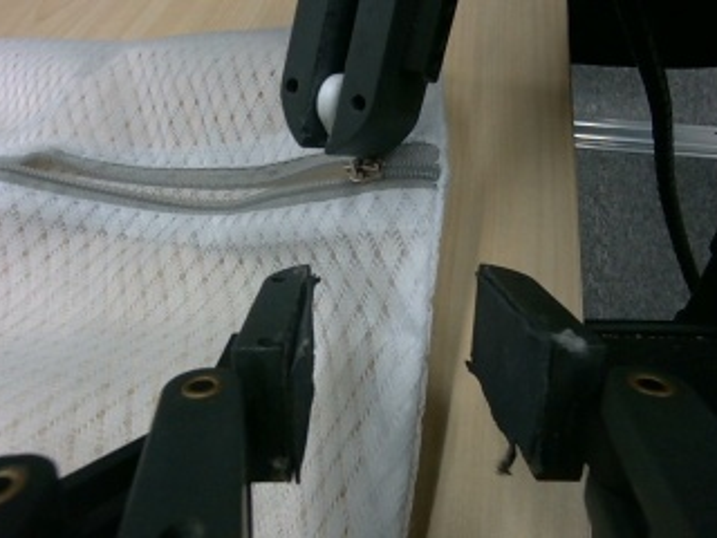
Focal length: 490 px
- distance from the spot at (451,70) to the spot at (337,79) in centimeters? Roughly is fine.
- 11 centimeters
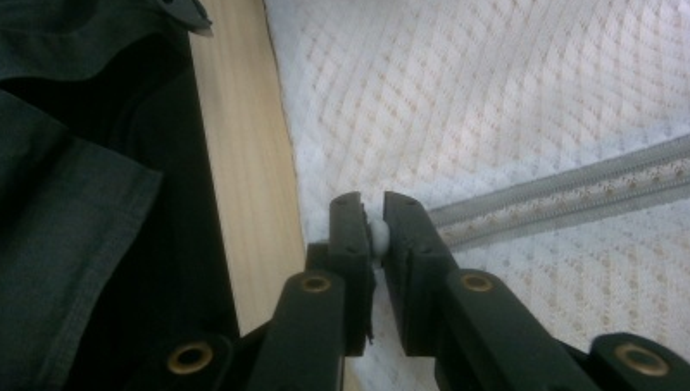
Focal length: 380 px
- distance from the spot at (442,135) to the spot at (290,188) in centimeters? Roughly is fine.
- 6 centimeters
